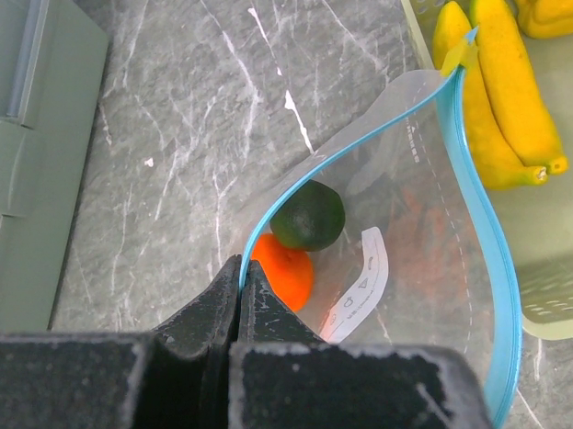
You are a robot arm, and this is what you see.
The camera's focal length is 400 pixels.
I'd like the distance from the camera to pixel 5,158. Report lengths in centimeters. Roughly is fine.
36cm
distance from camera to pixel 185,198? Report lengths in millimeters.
438mm
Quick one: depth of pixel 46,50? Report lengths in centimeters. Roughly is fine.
39cm
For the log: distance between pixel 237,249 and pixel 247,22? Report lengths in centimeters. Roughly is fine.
25cm
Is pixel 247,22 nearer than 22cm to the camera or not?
no
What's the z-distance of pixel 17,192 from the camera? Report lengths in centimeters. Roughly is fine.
38cm
